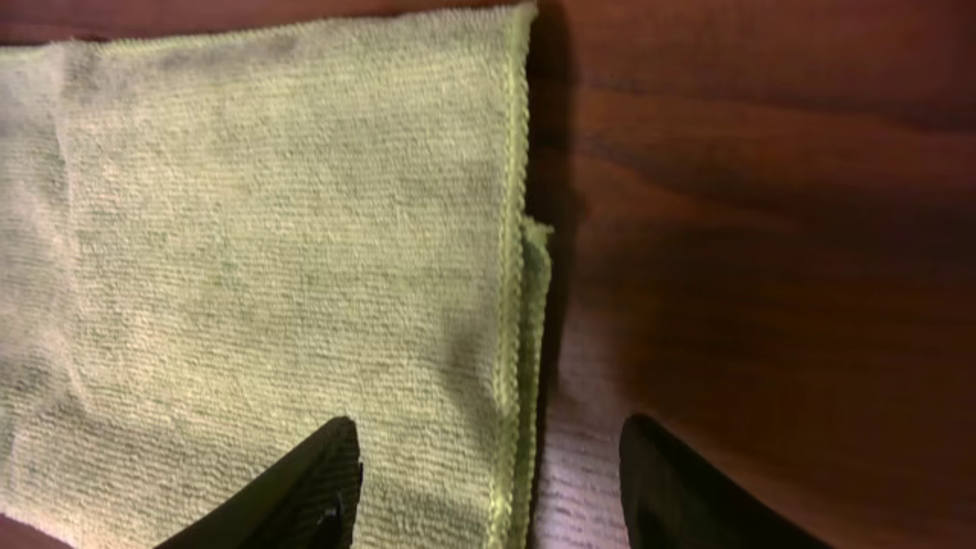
Measured from the camera, the fabric seen at [276, 261] is 134 mm away.
The arm's lateral step to align the jaws with the fabric seen at [276, 261] is 56 mm to the left.
In this camera frame, the fingers aim at the fabric seen at [276, 261] once they move up.
